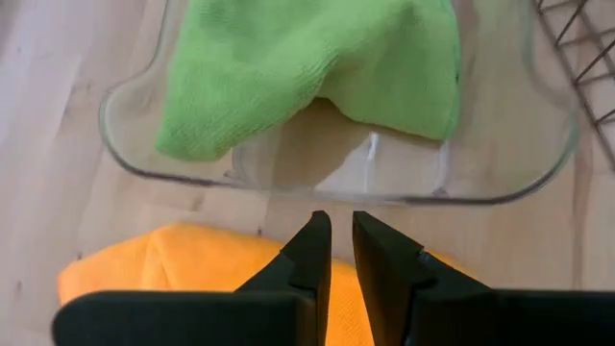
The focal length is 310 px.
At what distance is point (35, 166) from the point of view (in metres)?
0.251

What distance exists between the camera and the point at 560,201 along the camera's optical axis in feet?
0.617

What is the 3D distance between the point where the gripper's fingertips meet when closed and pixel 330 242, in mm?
23

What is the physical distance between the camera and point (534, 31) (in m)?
0.213

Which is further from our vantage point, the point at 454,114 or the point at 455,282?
the point at 454,114

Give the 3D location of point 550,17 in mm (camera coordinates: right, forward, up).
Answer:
(166, 213, 110)

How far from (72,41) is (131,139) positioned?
11.9 cm

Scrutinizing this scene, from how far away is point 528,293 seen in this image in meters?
0.035

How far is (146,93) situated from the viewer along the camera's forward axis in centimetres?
25.0

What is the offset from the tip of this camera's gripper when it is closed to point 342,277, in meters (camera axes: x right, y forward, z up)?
(0.008, 0.067, -0.038)

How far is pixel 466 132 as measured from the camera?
20.5 centimetres

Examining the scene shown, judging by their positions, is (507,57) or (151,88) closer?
(507,57)

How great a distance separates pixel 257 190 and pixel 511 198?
0.542 ft

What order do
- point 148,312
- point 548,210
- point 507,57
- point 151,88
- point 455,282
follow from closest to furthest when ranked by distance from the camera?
point 148,312 < point 455,282 < point 548,210 < point 507,57 < point 151,88

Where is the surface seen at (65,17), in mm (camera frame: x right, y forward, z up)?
(-222, 281, 144)

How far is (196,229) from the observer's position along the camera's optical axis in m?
0.202

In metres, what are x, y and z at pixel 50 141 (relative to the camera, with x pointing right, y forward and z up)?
(-0.214, 0.254, 0.029)

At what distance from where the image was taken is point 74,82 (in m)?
0.264

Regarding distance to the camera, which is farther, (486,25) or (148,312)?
(486,25)

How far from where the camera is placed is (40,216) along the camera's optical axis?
0.240 m

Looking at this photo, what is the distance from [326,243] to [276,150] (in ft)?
0.488

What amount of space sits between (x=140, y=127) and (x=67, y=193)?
0.252 feet

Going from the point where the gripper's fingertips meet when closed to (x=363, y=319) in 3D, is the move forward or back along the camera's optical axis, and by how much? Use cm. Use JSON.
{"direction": "forward", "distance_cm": 5.9}

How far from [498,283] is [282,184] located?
148 millimetres

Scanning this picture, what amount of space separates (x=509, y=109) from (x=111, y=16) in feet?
1.082

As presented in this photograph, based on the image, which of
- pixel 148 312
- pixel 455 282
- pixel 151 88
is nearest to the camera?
pixel 148 312

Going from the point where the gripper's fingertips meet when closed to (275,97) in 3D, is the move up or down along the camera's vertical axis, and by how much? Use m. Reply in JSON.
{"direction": "up", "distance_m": 0.055}
